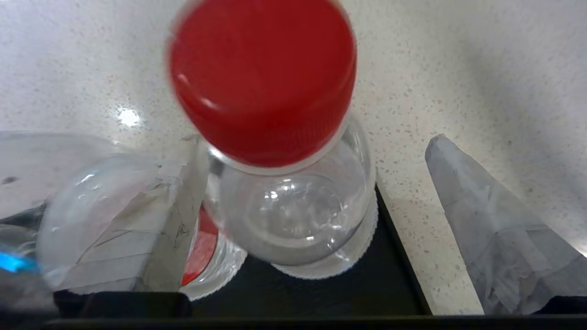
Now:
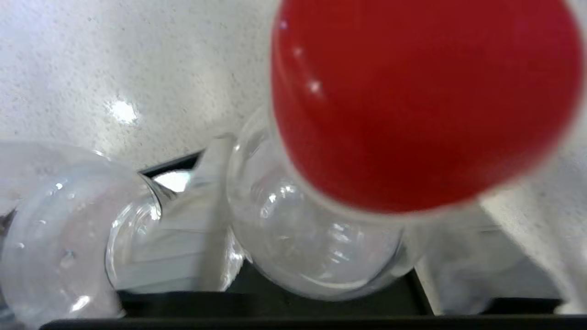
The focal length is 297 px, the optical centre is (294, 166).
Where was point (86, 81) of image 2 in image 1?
[100, 86]
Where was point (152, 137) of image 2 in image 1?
[162, 137]
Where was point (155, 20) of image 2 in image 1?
[164, 28]
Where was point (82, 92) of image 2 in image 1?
[96, 96]
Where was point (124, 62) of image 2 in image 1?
[135, 67]
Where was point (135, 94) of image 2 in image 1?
[145, 98]
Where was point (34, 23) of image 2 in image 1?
[52, 32]
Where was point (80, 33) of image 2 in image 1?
[95, 41]
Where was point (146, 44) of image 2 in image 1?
[156, 51]
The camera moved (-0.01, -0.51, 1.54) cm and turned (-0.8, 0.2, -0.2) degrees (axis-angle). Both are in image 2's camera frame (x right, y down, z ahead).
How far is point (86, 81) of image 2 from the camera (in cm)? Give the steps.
Match in image 1: (100, 86)
Lens distortion: small
Corrected for the turn = (100, 86) rotated by (0.8, -0.2, 0.2) degrees = (98, 81)
Parallax in x = 98 - 86 = 12 px
Pixels from centre = 98 - 294 = -196 px
Depth = (focal length × move right - pixels from centre × move ahead) / parallax = (297 × (-0.01) - (-196) × 1.54) / 12 = (-2.97 - (-301.84)) / 12 = 298.87 / 12 = 24.9 cm
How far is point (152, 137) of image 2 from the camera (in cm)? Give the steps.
Match in image 1: (162, 137)
Lens distortion: small
Corrected for the turn = (162, 137) rotated by (0.8, -0.2, 0.2) degrees = (161, 132)
Parallax in x = 161 - 152 = 9 px, too small to triangulate
Depth by eye ≈ 24.1 cm
